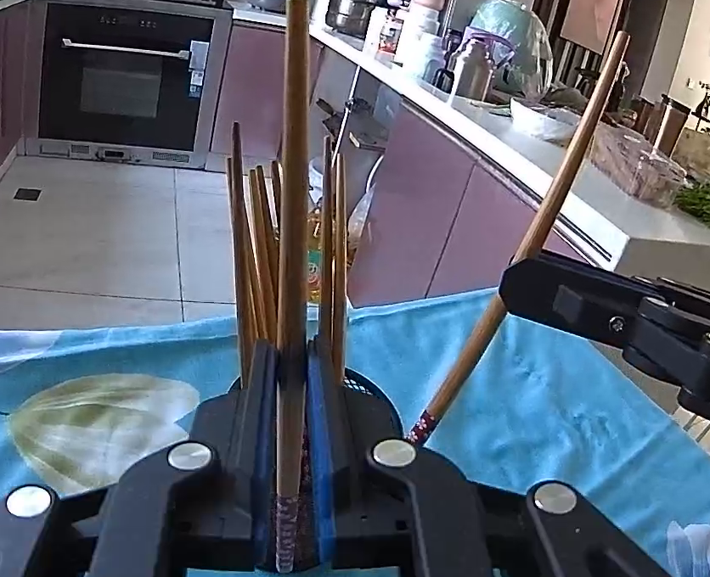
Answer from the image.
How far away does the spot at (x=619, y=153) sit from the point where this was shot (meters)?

0.93 meters

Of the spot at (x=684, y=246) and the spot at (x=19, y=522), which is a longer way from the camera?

The spot at (x=684, y=246)

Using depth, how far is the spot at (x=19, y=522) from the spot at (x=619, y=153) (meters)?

1.09 meters

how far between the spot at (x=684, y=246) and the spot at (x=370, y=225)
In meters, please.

0.97 meters

